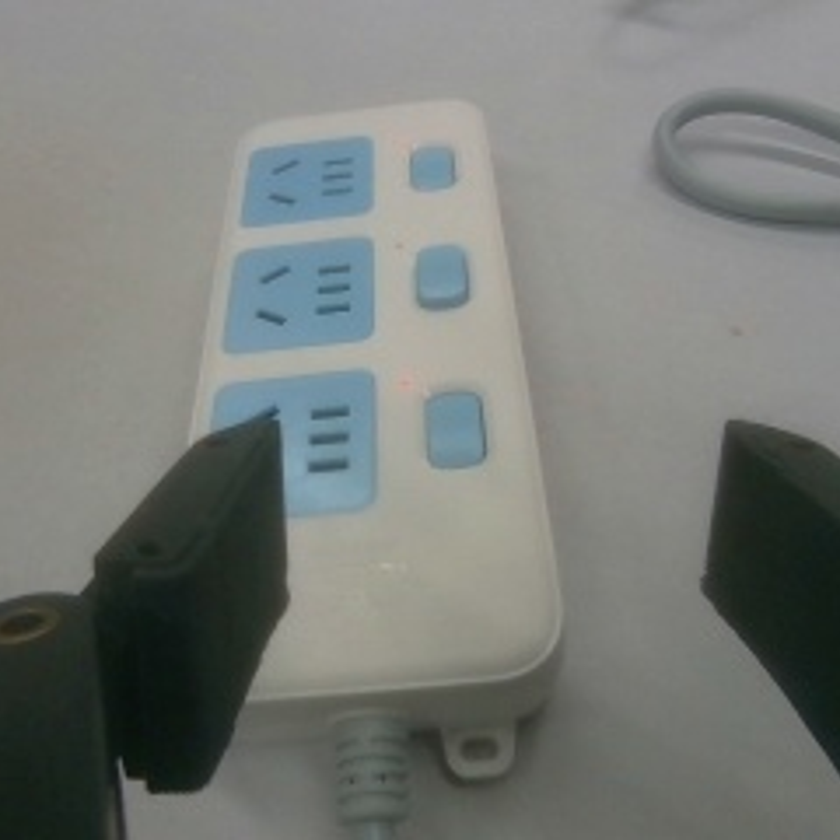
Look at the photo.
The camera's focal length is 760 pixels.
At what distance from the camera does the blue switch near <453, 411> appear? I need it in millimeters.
154 millimeters.

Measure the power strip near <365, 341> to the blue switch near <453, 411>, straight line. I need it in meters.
0.027 meters

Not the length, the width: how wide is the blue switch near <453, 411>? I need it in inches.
About 0.4 inches, judging by the image.

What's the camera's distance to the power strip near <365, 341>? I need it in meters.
0.167 meters or so.

